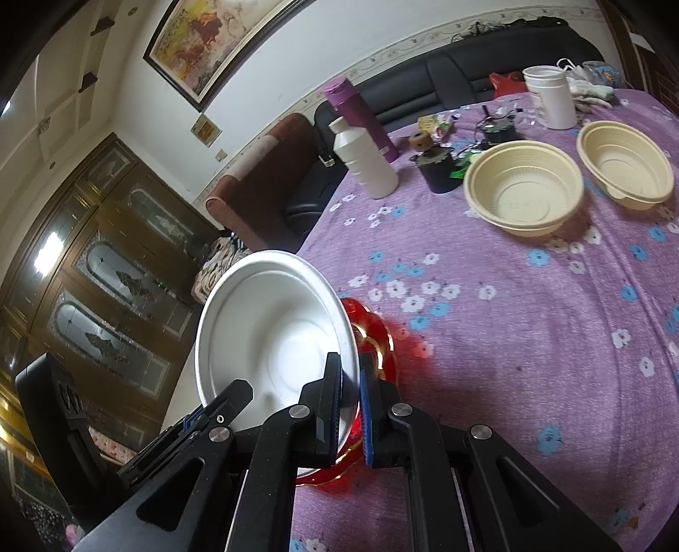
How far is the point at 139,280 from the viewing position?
2292 mm

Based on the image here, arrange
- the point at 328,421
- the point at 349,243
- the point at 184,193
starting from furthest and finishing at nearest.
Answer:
the point at 184,193 → the point at 349,243 → the point at 328,421

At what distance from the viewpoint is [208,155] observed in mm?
2169

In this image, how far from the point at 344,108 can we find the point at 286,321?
47.2cm

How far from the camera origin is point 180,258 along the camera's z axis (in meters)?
2.763

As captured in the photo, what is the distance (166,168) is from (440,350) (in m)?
3.606

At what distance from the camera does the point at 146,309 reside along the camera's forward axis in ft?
7.679

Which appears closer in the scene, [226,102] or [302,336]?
[302,336]

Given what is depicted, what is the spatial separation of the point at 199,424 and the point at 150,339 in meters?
3.133

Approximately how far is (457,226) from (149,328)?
10.430 feet

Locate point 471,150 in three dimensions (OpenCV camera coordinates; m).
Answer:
(0.189, -0.213, 0.320)

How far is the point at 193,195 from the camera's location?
279.7 cm

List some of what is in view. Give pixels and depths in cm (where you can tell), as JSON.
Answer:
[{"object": "desk", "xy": [530, 339], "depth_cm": 18.3}, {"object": "white tub", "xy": [549, 97]}, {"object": "purple flask", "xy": [360, 114], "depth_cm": 44.7}, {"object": "bowl", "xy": [276, 335], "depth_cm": 18.3}]

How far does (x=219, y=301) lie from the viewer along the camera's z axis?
168mm

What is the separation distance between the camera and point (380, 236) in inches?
14.95

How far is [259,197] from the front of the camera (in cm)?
131.6

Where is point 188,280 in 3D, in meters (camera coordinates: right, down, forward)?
(-1.969, -0.143, 2.848)

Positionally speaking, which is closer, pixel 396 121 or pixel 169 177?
pixel 396 121
